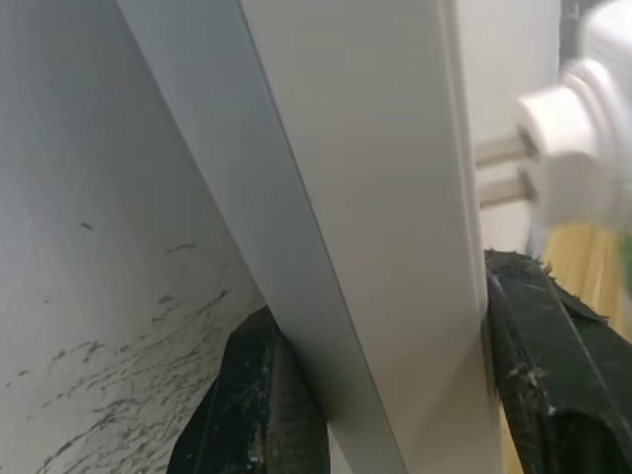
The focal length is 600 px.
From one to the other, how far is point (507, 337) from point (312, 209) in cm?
2.8

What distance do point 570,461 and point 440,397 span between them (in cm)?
2.5

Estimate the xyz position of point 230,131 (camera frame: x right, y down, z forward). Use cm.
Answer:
(-0.9, -1.1, 6.4)

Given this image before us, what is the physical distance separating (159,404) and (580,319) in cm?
6.6

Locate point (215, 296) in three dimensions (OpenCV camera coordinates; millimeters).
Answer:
(-17, 10, 103)

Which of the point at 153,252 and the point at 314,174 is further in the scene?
the point at 153,252

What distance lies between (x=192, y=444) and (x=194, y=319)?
34 millimetres

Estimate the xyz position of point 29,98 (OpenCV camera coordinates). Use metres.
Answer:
(-0.033, -0.016, 0.070)

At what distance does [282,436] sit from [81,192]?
4.0 cm

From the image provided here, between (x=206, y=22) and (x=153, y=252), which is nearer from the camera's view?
(x=206, y=22)

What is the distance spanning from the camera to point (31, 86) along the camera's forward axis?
0.230 feet

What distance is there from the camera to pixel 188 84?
6.3cm

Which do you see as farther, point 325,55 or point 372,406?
point 372,406

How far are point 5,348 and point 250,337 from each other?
1.18 inches

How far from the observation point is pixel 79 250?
80 millimetres

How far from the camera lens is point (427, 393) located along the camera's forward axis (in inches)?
3.28

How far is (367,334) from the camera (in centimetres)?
7.5

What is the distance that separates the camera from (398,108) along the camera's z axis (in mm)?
62

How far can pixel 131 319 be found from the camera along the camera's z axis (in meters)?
0.089

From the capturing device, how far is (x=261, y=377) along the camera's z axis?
74 millimetres

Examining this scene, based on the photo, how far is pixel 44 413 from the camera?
81 mm
